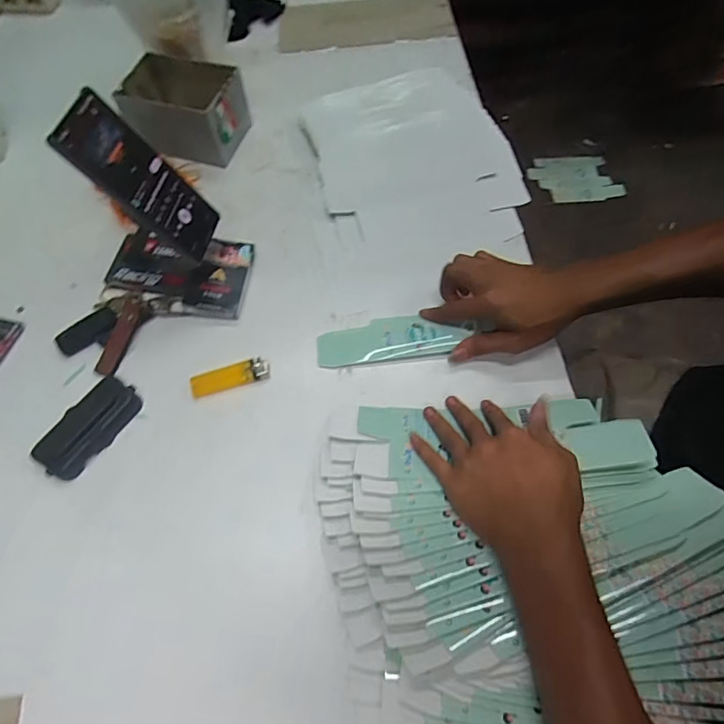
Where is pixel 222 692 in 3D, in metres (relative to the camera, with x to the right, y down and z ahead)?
(-0.114, 0.269, 0.388)

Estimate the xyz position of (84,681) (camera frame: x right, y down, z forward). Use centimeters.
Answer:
(-22.7, 26.1, 38.7)

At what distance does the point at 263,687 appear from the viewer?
0.392 meters

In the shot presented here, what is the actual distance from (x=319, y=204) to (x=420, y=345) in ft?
0.770

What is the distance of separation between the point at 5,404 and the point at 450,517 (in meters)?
0.471

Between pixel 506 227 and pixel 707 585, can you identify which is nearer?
pixel 707 585

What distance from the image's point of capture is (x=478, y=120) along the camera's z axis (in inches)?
26.06

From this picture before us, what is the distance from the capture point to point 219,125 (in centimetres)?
62.9

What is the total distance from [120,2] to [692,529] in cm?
84.7

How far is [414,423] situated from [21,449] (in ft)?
1.308

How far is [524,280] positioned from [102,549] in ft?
1.544

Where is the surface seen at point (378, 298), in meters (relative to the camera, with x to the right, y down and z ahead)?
(0.019, -0.073, 0.555)

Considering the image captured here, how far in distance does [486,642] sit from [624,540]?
0.440 ft

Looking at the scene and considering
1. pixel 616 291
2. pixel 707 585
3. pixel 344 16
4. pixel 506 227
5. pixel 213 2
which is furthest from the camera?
pixel 344 16

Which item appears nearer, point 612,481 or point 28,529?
point 612,481

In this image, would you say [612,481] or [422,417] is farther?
[422,417]

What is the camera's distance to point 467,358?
50.4 centimetres

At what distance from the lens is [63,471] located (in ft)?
1.519

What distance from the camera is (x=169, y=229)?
0.485m

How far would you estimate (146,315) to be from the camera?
0.542 metres

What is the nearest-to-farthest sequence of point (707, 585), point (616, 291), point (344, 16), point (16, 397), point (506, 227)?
point (707, 585) < point (616, 291) < point (16, 397) < point (506, 227) < point (344, 16)

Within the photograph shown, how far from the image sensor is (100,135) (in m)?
0.436

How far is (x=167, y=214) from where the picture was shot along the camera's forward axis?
483 mm
